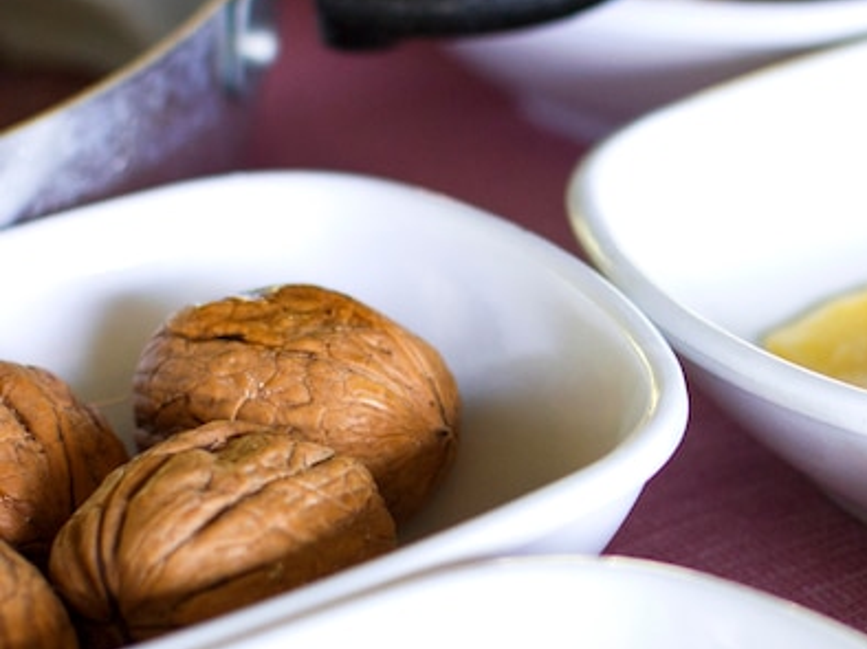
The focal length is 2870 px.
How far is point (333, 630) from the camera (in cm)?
32.1
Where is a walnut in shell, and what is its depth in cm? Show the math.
Location: (212, 531)
Edge pixels: (53, 579), (375, 482)
Size in pixels = √((375 − 53)² + (579 − 482)²) = 336 px
True size ≈ 4.0 cm
Distance from the camera = focal length × true size / size in pixels = 2870 × 4.0 / 336 = 34.2 cm
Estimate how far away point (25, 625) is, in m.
0.332
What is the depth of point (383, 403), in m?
0.366
